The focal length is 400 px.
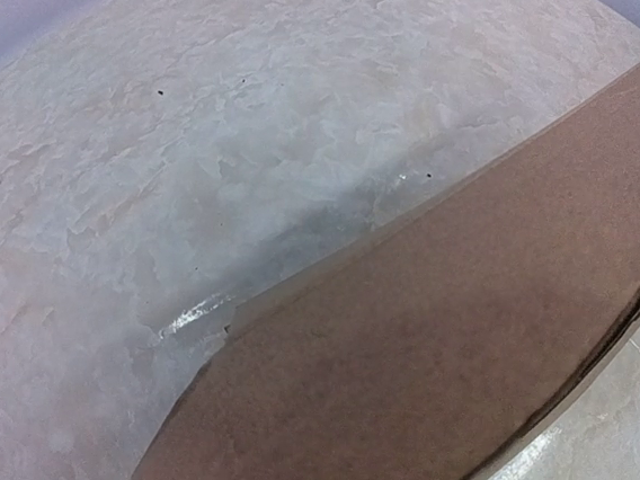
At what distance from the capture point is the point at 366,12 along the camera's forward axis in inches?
12.74

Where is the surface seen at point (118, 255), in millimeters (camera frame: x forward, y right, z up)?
(213, -118, -9)

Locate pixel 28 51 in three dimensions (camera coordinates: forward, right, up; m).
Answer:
(0.336, -0.336, 0.216)

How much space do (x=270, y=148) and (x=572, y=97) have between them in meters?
0.252

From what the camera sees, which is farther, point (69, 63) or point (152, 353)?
point (69, 63)

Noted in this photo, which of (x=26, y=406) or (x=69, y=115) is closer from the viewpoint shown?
(x=26, y=406)

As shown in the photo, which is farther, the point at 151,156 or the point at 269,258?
the point at 151,156

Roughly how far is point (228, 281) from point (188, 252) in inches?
1.17

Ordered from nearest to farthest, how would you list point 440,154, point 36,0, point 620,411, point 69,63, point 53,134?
1. point 620,411
2. point 440,154
3. point 53,134
4. point 69,63
5. point 36,0

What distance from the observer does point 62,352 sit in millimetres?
185

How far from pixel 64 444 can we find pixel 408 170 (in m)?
0.252

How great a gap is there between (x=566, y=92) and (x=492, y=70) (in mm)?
68

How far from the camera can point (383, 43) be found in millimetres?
299

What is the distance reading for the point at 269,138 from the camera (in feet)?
0.820

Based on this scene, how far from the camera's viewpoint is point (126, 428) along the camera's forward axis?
16.7 centimetres

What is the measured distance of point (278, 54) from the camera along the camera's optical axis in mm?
293

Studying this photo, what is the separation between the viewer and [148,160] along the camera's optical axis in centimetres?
24.5

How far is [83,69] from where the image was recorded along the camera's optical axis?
302 millimetres

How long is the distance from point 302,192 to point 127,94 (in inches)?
6.96

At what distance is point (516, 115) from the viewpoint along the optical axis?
0.852 feet

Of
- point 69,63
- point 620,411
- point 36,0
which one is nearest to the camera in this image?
point 620,411

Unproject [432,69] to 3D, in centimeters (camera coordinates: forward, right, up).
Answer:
(28.2, 8.7, 13.3)

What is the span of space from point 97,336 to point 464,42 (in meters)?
0.353
